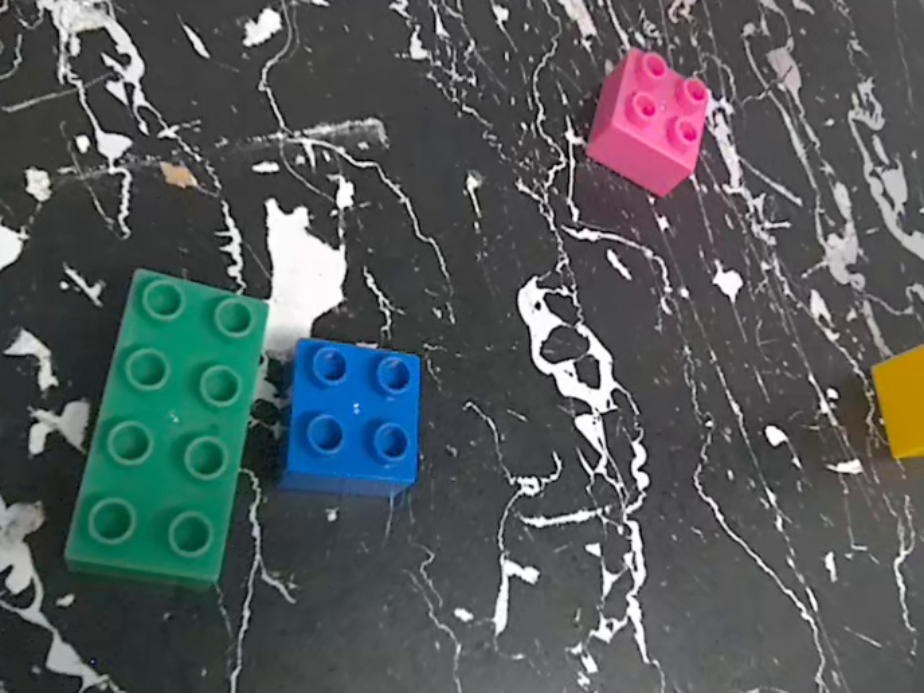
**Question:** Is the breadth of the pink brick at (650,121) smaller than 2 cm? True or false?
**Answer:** False.

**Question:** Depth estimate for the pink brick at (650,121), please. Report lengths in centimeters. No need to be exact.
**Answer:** 28 cm.

